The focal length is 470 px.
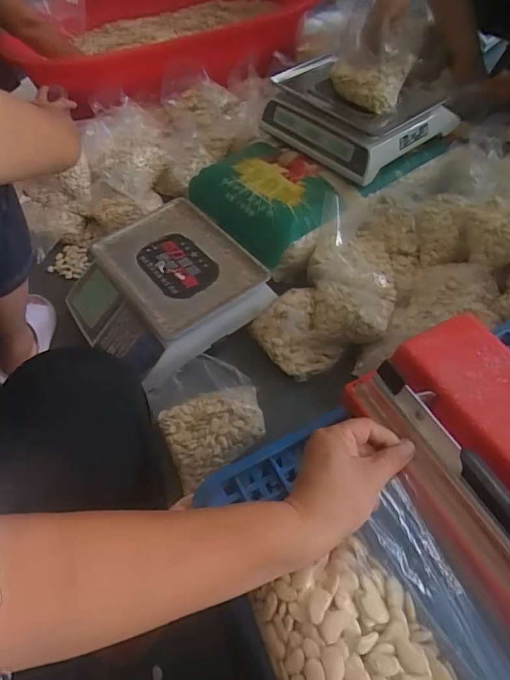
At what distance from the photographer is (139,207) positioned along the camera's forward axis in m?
1.131

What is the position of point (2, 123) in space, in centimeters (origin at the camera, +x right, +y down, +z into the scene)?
(-32.0, -27.4, 58.9)

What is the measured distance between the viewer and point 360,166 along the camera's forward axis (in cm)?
93.4

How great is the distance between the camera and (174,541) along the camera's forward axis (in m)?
0.307

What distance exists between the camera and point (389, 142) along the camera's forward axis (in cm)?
94.8

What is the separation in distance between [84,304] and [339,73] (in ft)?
2.402

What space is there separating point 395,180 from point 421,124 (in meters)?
0.123

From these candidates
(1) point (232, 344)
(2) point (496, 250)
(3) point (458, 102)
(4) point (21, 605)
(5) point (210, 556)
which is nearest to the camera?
(4) point (21, 605)

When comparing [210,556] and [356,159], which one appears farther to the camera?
[356,159]

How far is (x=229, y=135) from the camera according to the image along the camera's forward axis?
1274 mm

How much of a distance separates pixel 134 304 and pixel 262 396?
0.979 ft

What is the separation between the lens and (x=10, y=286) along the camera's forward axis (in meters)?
0.718

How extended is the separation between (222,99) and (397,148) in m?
0.568

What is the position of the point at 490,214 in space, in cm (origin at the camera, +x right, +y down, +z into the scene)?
(42.8, -22.8, 84.4)

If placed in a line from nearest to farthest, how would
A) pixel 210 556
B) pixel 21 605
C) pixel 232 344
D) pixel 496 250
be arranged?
pixel 21 605, pixel 210 556, pixel 496 250, pixel 232 344

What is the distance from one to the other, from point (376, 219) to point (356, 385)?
2.102ft

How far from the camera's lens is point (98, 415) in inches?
16.18

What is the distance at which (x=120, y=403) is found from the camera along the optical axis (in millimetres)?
416

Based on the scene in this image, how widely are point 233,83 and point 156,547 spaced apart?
55.01 inches

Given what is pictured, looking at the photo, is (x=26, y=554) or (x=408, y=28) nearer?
(x=26, y=554)

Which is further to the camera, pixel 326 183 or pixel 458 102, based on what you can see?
pixel 458 102

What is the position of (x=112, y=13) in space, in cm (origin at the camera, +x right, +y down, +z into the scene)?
(-44.9, -102.7, 146.4)

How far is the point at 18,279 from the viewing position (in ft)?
2.444
